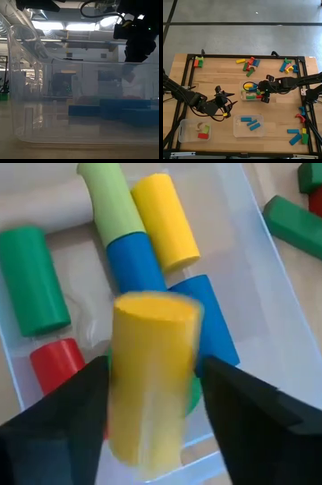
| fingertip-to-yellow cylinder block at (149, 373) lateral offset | Left by 0.4cm |
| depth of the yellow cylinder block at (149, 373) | 8.5cm |
